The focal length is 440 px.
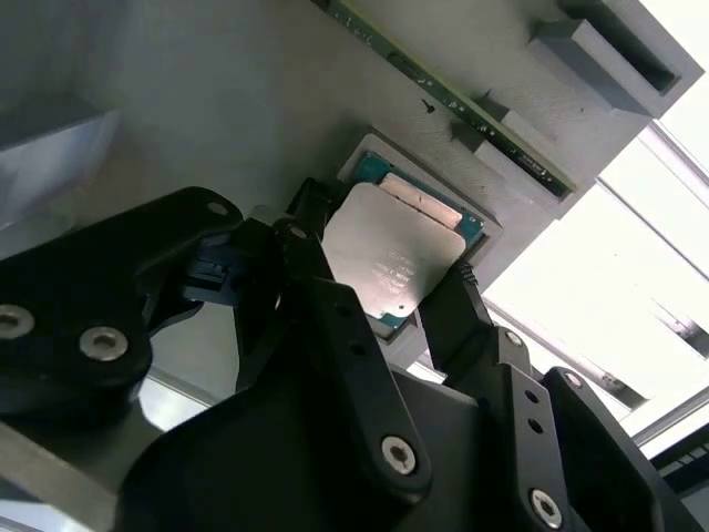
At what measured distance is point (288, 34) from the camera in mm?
129

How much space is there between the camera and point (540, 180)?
129mm

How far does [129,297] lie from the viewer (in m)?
0.073

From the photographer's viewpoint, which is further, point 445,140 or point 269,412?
point 445,140

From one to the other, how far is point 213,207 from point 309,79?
5.5cm

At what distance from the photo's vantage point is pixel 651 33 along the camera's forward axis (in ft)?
0.357

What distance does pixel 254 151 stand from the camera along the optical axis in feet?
0.475

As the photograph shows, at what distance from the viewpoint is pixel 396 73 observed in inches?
5.28

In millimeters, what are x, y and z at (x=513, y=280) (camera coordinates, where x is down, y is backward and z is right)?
(7, -175, 64)

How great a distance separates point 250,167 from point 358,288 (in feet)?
0.179

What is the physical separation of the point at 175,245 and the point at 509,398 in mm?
75

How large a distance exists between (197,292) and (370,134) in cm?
6.7

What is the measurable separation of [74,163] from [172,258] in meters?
0.075

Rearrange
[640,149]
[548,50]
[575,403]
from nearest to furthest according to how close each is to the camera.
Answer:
1. [575,403]
2. [548,50]
3. [640,149]

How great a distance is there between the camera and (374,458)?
6.1 cm

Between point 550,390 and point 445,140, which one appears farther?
point 445,140

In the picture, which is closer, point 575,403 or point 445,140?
point 575,403

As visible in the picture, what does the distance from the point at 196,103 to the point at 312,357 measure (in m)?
0.098

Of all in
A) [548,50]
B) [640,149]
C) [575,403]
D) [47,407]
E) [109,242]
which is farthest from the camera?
[640,149]

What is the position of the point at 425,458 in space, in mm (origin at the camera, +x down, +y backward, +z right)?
(29, -66, 11)

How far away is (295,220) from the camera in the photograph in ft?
0.399

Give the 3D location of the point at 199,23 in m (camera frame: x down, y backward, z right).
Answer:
(-0.070, -0.127, -0.045)

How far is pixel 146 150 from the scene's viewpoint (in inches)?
5.68
